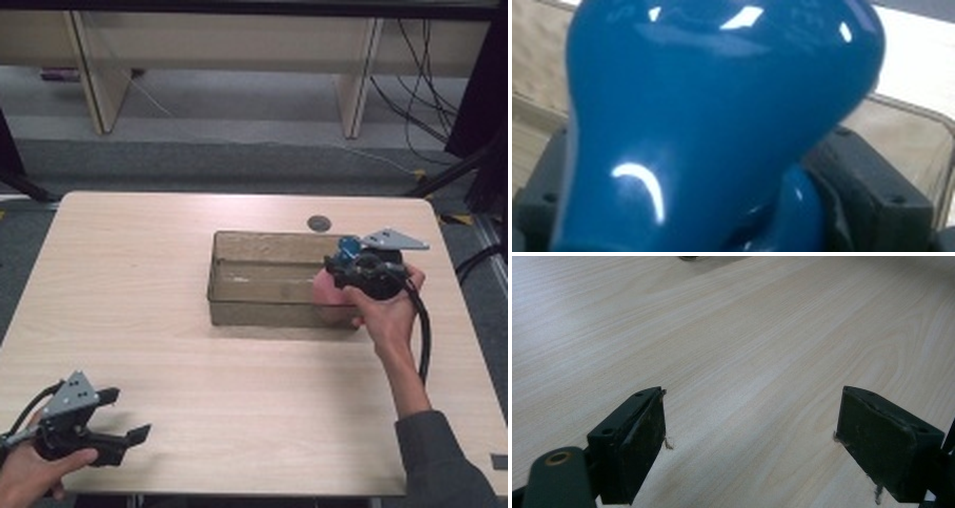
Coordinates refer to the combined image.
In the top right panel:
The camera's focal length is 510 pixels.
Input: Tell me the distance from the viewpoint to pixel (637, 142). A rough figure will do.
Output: About 56 mm
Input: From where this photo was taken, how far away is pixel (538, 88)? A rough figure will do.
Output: About 271 mm
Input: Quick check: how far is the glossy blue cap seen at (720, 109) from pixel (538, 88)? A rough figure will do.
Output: About 240 mm
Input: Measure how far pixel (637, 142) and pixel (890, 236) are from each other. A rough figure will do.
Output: About 40 mm
